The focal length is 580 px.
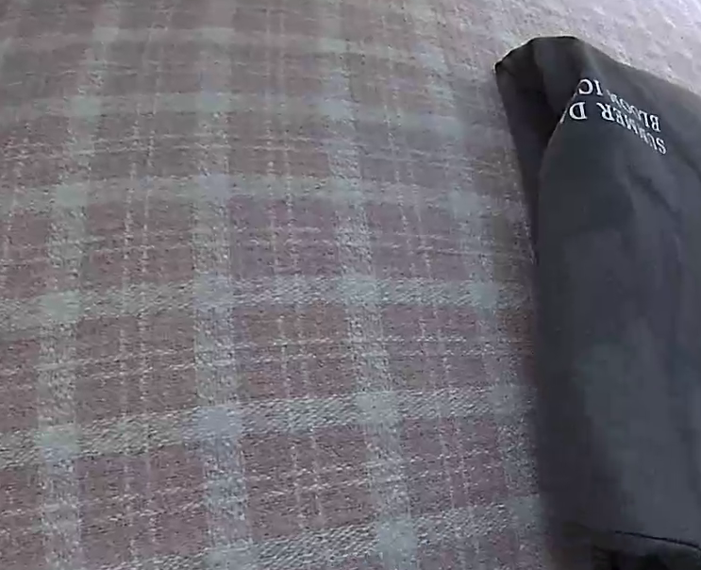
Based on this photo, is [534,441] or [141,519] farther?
[534,441]

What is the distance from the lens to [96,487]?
0.475 ft

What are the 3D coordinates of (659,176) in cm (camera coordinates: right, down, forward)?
(12.6, -5.2, 22.0)

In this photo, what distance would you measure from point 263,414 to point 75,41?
0.558 ft

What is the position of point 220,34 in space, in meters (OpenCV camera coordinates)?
(-0.058, -0.108, 0.227)

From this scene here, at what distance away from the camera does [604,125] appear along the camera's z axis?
0.696 feet

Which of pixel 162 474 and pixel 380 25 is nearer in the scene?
pixel 162 474

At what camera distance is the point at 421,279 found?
0.207 m

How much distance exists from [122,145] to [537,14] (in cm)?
24.9

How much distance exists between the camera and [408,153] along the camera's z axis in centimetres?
23.1

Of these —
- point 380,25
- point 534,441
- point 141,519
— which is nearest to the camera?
point 141,519

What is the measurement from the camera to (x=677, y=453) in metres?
0.170

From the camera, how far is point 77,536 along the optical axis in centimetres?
13.7

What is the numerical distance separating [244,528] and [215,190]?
0.110m

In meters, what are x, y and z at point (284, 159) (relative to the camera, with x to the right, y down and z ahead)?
(-0.025, -0.047, 0.210)

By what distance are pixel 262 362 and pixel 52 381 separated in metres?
0.065

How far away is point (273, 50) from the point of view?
232 millimetres

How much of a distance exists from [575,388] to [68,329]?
163 millimetres

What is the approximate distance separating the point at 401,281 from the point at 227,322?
6.2 cm

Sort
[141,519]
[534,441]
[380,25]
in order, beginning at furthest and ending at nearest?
1. [380,25]
2. [534,441]
3. [141,519]

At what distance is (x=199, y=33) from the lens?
224mm

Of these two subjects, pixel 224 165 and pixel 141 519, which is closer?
pixel 141 519

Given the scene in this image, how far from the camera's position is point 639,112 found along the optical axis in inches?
8.90
